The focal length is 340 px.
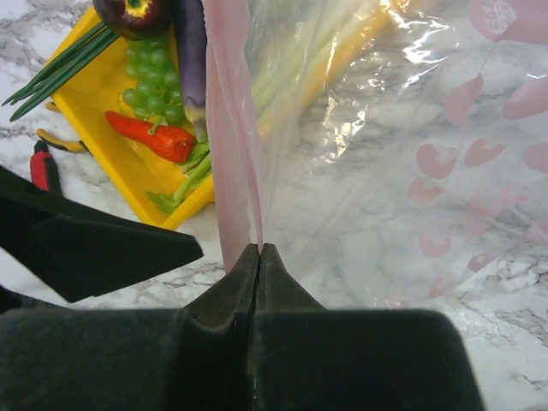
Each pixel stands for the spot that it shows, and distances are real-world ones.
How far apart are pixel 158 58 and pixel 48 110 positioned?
0.213 metres

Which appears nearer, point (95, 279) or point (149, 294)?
point (95, 279)

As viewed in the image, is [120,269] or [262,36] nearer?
[120,269]

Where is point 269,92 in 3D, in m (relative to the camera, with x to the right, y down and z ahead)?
(-0.007, -0.120, 0.350)

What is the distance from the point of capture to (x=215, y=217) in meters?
0.387

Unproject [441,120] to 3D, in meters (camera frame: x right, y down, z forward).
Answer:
(0.159, -0.084, 0.322)

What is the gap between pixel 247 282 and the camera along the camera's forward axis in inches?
3.88

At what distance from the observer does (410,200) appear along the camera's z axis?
329 millimetres

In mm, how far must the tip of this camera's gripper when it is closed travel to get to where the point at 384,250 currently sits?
220

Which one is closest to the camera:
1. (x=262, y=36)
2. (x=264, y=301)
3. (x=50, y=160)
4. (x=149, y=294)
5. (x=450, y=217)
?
(x=264, y=301)

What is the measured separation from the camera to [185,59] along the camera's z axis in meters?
0.348

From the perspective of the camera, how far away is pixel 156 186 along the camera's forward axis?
390 millimetres

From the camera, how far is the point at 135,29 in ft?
1.020

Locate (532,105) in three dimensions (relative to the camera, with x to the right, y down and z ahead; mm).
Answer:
(232, -92, 301)

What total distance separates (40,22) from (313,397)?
0.607 metres

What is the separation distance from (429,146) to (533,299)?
16.6 centimetres

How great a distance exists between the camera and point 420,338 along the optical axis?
1.24 inches

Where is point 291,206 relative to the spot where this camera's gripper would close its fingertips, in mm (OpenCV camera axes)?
(23, -20, 213)

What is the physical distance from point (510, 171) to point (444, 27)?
151mm

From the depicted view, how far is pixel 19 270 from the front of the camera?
47.0 centimetres

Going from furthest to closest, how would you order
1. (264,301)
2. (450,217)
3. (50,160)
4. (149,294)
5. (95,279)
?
(50,160)
(149,294)
(450,217)
(95,279)
(264,301)

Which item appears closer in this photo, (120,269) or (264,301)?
(264,301)

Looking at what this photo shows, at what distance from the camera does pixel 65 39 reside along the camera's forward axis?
0.369m

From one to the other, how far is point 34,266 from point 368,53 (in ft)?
1.091

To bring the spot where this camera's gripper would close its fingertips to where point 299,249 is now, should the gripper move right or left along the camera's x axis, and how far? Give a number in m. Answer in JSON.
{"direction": "right", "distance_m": 0.031}

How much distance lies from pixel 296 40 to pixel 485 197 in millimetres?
241

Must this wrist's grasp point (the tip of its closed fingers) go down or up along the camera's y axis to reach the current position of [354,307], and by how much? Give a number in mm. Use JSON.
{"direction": "down", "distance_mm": 83}
